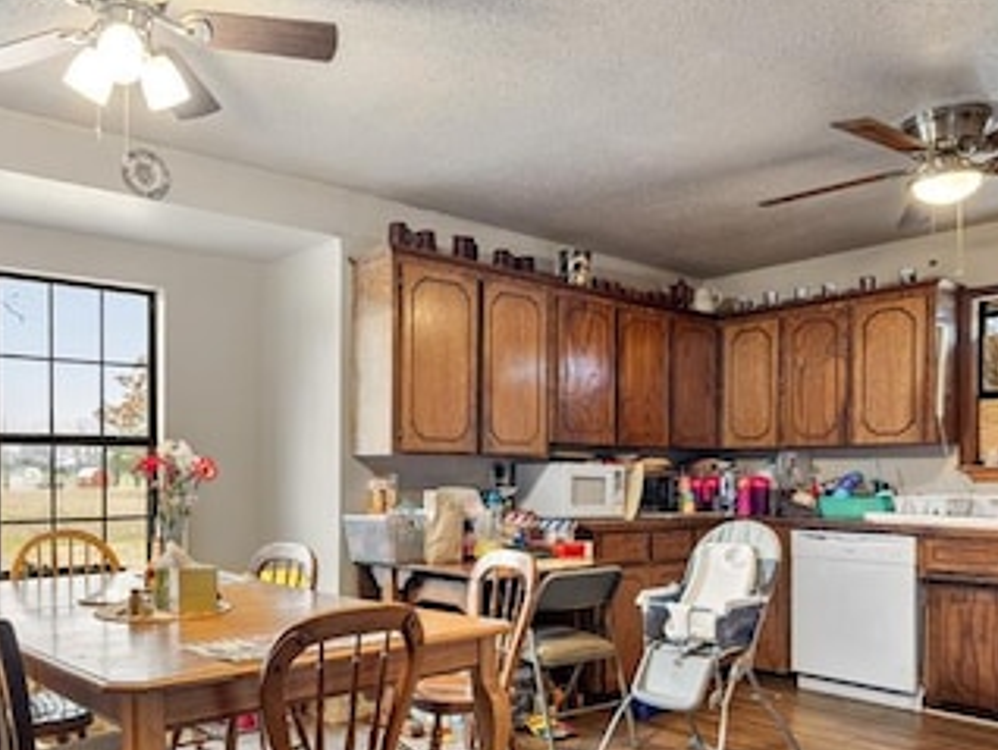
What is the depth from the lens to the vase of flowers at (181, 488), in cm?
277.3
